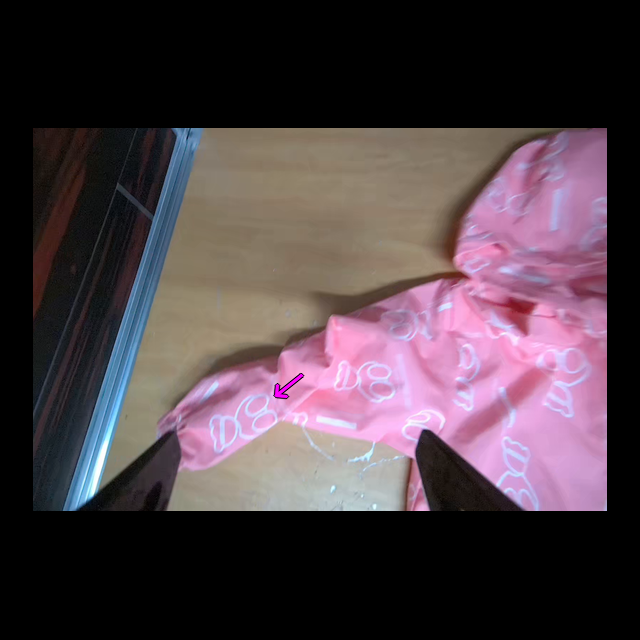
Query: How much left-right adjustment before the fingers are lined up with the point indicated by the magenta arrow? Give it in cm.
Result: 1.3 centimetres to the left.
